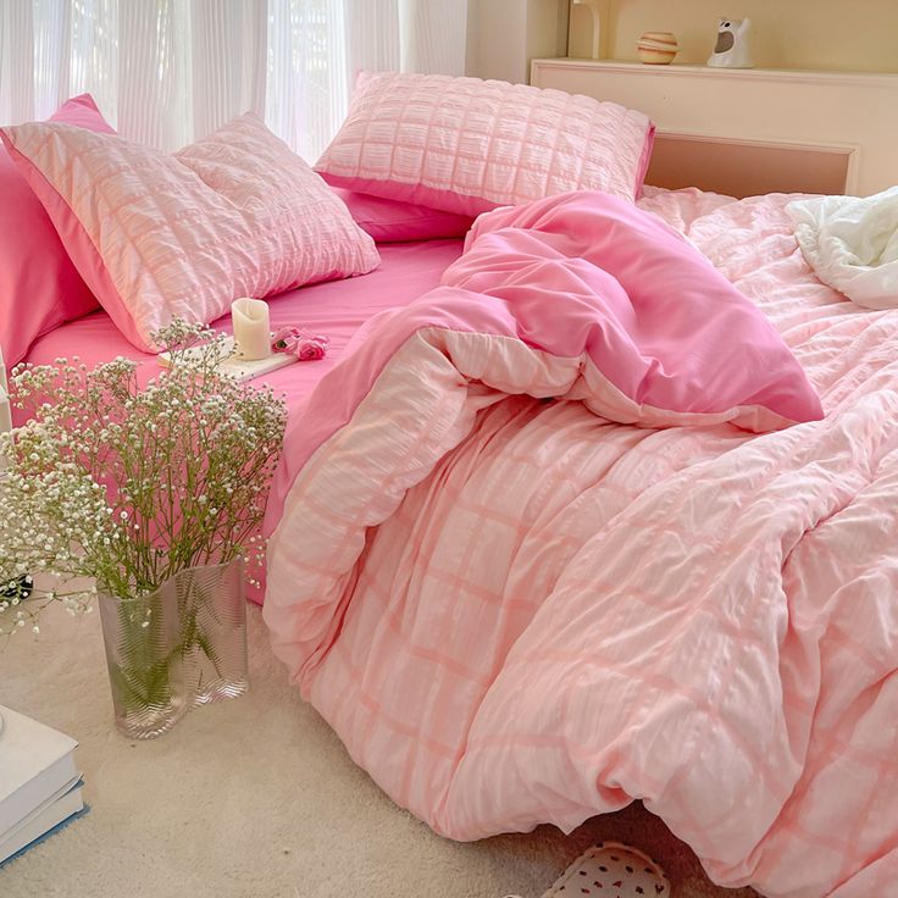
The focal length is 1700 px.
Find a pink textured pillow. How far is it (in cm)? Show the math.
Position in the image: (483, 143)
Endpoints: (334, 138), (649, 148)
Apparent size = sqrt((649 - 334)^2 + (148 - 138)^2) = 315 px
True size: about 62.2 cm
Distance = focal length * true size / apparent size = 1700 * 62.2 / 315 = 335.7 cm
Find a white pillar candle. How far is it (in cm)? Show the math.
Position in the image: (251, 327)
Endpoints: (245, 297), (256, 358)
Apparent size = sqrt((256 - 245)^2 + (358 - 297)^2) = 62 px
True size: about 10.0 cm
Distance = focal length * true size / apparent size = 1700 * 10.0 / 62 = 274.2 cm
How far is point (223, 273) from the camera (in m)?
2.85
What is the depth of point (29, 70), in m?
3.00
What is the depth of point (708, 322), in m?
2.47
